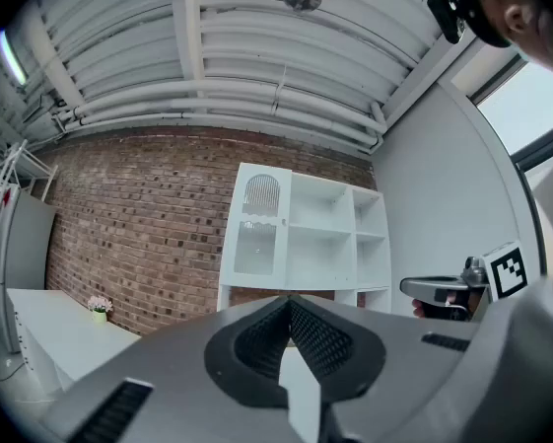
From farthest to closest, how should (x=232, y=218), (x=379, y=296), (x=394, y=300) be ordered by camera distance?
(x=394, y=300) → (x=379, y=296) → (x=232, y=218)

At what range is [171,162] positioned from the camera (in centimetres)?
105.2

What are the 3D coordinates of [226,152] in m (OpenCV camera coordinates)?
(-0.426, -0.577, 1.153)

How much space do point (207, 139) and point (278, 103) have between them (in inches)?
26.94

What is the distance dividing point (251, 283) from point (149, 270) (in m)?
0.78

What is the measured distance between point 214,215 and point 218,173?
1.137 ft

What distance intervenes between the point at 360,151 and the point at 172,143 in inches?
75.03

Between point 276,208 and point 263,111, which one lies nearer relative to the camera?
point 276,208

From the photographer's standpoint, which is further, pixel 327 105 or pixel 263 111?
pixel 263 111

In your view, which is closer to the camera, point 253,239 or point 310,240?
point 253,239

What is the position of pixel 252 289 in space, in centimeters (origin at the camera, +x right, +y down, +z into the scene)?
(-15.6, 44.4, 92.3)

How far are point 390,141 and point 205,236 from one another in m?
1.84

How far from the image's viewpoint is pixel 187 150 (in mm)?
1104

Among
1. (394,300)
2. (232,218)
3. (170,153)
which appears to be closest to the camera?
(232,218)

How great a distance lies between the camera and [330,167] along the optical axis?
50.75 inches

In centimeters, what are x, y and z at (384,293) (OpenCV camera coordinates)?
(68.9, 46.9, 76.9)

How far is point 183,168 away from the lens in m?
1.06

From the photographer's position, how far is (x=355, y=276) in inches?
28.88

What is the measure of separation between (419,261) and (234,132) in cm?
186.9

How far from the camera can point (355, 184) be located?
128.9cm

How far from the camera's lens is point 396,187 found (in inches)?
42.66

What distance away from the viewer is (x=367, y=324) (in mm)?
58

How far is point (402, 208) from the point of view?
3.320 ft
